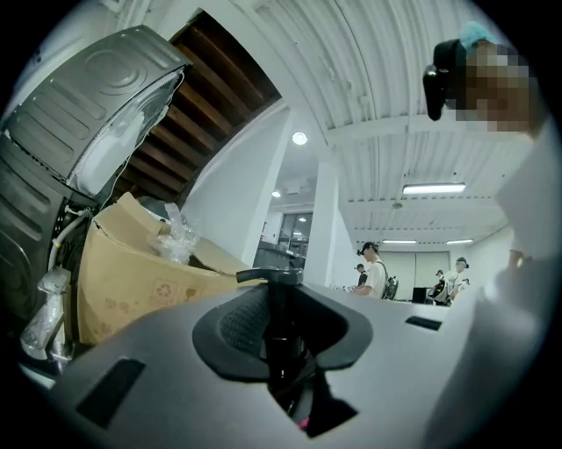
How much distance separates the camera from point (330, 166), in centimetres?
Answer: Depth: 168.0 centimetres.
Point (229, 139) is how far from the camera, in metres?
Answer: 1.400 metres.
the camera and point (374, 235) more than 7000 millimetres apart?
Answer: nope
